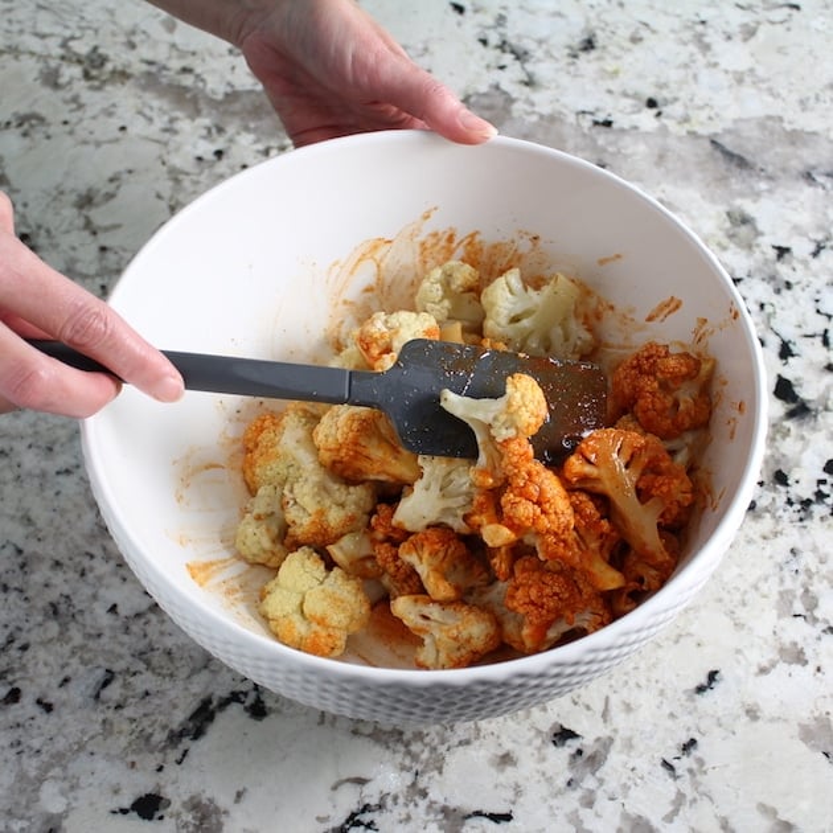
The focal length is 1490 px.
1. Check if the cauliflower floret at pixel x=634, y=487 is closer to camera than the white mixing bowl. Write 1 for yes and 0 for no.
1
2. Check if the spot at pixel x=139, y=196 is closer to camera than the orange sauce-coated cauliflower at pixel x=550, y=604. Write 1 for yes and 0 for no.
0
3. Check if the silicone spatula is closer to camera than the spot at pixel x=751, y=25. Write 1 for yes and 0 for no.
1
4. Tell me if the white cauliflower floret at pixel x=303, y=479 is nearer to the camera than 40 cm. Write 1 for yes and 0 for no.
0
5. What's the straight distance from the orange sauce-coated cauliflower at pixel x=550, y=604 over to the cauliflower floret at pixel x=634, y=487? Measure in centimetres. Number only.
5.6
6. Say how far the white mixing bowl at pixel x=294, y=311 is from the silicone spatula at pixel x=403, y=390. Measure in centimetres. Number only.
9.4
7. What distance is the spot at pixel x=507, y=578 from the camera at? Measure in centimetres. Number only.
58.2
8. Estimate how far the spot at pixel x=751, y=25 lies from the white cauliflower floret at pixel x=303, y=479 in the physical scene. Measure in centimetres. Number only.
39.8
